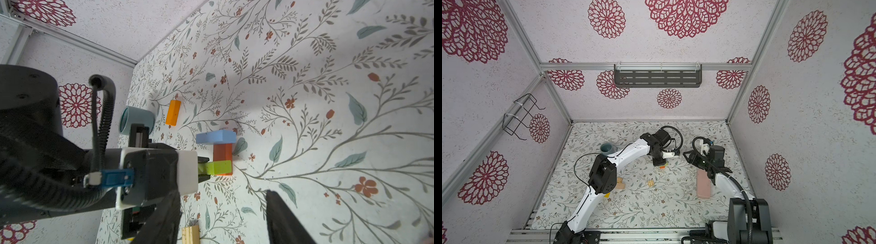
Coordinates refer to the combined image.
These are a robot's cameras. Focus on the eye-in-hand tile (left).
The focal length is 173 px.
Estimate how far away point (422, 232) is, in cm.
12.7
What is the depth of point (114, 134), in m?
0.78
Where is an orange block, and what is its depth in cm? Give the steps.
Pixel: (173, 112)
Edge pixels: (170, 125), (176, 100)
Span in pixels = √((176 − 170)² + (125 − 100)²) = 26 px
Physical span ≈ 6.1 cm
Distance = focal length × physical span / span in pixels = 173 × 6.1 / 26 = 40.6 cm
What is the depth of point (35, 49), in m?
0.64
